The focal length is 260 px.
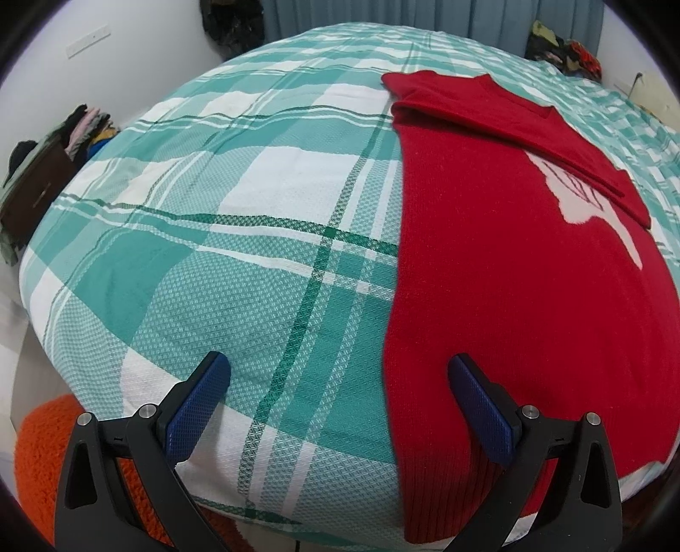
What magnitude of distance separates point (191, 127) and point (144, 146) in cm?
7.2

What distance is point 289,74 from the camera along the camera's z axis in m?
0.305

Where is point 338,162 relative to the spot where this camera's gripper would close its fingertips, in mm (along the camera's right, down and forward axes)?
(1, -113, 30)

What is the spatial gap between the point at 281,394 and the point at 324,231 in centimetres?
7.8

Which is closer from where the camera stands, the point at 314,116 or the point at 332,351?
the point at 332,351

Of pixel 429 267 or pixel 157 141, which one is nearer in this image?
pixel 429 267

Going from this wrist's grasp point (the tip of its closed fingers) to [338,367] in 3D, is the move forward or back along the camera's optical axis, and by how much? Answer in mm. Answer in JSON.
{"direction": "back", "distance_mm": 36}

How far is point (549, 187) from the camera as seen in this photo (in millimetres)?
140

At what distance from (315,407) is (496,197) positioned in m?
0.149

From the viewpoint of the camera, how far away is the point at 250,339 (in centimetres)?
10.1

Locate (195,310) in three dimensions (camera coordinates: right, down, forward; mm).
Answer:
(-65, 14, 107)

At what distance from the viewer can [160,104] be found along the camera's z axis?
31.2cm

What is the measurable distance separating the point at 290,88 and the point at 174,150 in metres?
0.165

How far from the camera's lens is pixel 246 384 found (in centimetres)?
9.2

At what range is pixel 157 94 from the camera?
45.01 inches

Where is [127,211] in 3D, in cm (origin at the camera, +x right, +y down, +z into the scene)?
(-17.4, -5.8, 16.1)

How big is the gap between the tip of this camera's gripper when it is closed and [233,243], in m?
0.078

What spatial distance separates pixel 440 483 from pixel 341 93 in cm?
33.7

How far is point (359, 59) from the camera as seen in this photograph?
1.111 ft

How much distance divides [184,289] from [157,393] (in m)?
0.053

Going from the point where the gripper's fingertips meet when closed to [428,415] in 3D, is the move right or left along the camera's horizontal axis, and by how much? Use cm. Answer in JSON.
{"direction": "right", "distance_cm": 3.3}

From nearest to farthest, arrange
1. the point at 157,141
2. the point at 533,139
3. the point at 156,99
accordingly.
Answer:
1. the point at 533,139
2. the point at 157,141
3. the point at 156,99

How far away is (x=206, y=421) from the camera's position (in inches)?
3.01

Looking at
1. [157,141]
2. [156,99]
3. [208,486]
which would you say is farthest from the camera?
[156,99]

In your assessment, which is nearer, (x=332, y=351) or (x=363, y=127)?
(x=332, y=351)

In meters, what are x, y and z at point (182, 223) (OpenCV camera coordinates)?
(-0.102, -0.038, 0.148)

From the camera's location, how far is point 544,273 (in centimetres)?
10.4
